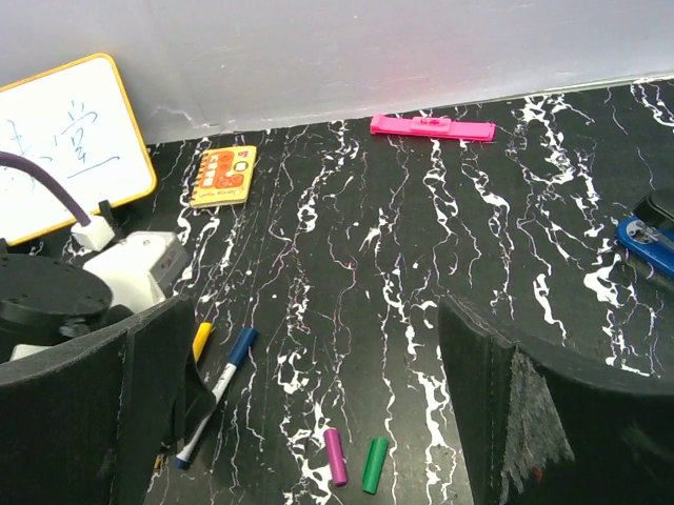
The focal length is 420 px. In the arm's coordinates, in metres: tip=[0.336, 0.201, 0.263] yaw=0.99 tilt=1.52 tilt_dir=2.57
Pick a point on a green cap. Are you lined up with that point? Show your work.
Green cap: pixel (380, 444)
Where the gripper would land if lowered straight down: (394, 445)
Gap right in the image ≈ -0.010 m
Gap up in the image ≈ 0.001 m
Image right, in the arm's axes = (cos(yaw), sin(yaw)) = (cos(0.99), sin(0.99)) = (0.549, 0.836)
Image up, in the arm's axes = (-sin(yaw), cos(yaw)) = (-0.836, 0.549)
Move = gap right × image right + gap up × image up = -0.010 × (0.549, 0.836) + 0.001 × (-0.836, 0.549) = (-0.006, -0.008) m
New position = tip + move = (0.336, 0.201) + (-0.006, -0.008) = (0.330, 0.193) m
Length of the move = √((-0.006)² + (-0.008)²) = 0.010 m
Lined up (within 0.02 m)? 0.010 < 0.02, so yes
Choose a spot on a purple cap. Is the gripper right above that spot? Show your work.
Purple cap: pixel (333, 444)
Where the gripper would land if lowered straight down: (394, 445)
Gap right in the image ≈ -0.049 m
Gap up in the image ≈ 0.001 m
Image right, in the arm's axes = (cos(yaw), sin(yaw)) = (cos(0.99), sin(0.99)) = (0.549, 0.836)
Image up, in the arm's axes = (-sin(yaw), cos(yaw)) = (-0.836, 0.549)
Move = gap right × image right + gap up × image up = -0.049 × (0.549, 0.836) + 0.001 × (-0.836, 0.549) = (-0.028, -0.040) m
New position = tip + move = (0.336, 0.201) + (-0.028, -0.040) = (0.308, 0.161) m
Length of the move = √((-0.028)² + (-0.040)²) = 0.049 m
Lined up (within 0.02 m)? 0.049 ≥ 0.02, so no
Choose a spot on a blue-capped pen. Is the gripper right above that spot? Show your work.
Blue-capped pen: pixel (246, 336)
Where the gripper would land if lowered straight down: (394, 445)
Gap right in the image ≈ -0.138 m
Gap up in the image ≈ 0.109 m
Image right, in the arm's axes = (cos(yaw), sin(yaw)) = (cos(0.99), sin(0.99)) = (0.549, 0.836)
Image up, in the arm's axes = (-sin(yaw), cos(yaw)) = (-0.836, 0.549)
Move = gap right × image right + gap up × image up = -0.138 × (0.549, 0.836) + 0.109 × (-0.836, 0.549) = (-0.167, -0.056) m
New position = tip + move = (0.336, 0.201) + (-0.167, -0.056) = (0.169, 0.145) m
Length of the move = √((-0.167)² + (-0.056)²) = 0.176 m
Lined up (within 0.02 m)? 0.176 ≥ 0.02, so no
